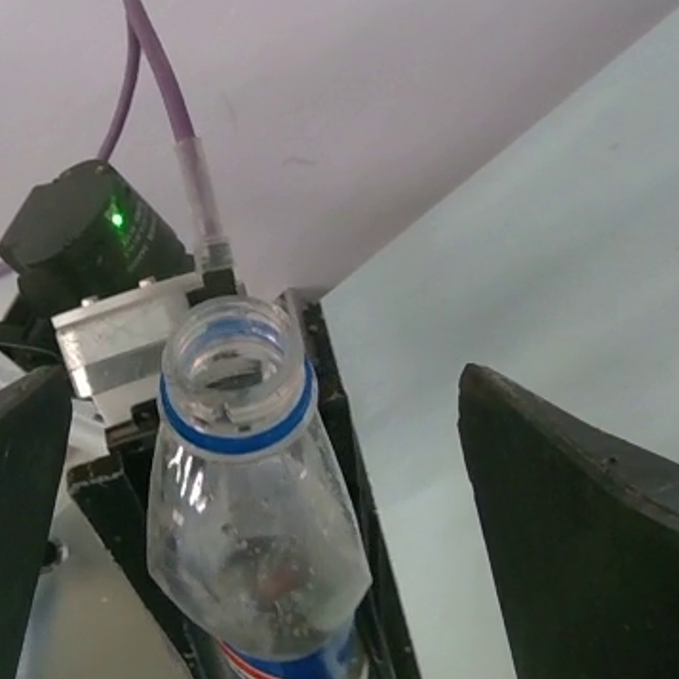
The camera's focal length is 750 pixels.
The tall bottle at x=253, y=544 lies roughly 4.3 cm from the fingertips.
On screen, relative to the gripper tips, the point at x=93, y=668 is lower.
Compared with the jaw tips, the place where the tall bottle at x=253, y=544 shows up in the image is lower.
